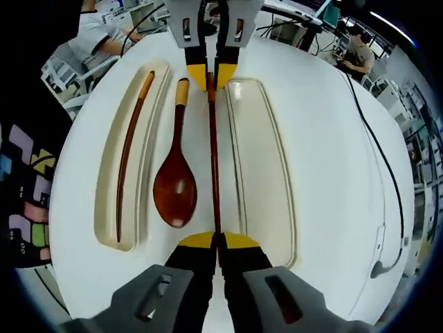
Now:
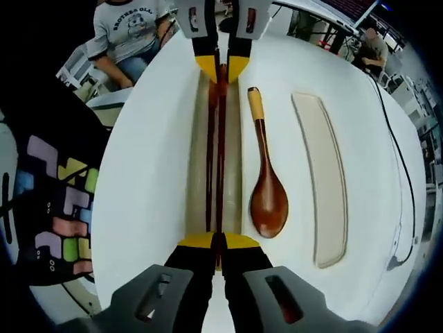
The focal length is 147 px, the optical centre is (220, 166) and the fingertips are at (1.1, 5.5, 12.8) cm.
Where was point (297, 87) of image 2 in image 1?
[237, 74]
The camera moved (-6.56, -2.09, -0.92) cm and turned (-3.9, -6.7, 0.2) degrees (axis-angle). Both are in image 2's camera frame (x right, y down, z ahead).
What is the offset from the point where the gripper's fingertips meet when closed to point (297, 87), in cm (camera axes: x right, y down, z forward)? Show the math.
Match in image 1: (237, 74)
Lens distortion: too large to triangulate
Depth by eye ≈ 17.7 cm
Right of the camera ≈ 11.9 cm
Down from the camera ≈ -12.0 cm
From the fingertips = (right, down, depth) − fingertips = (11.9, -12.0, 17.7) − (1.1, 5.5, 12.8) = (10.8, -17.5, 4.9) cm
Between the fingers? no
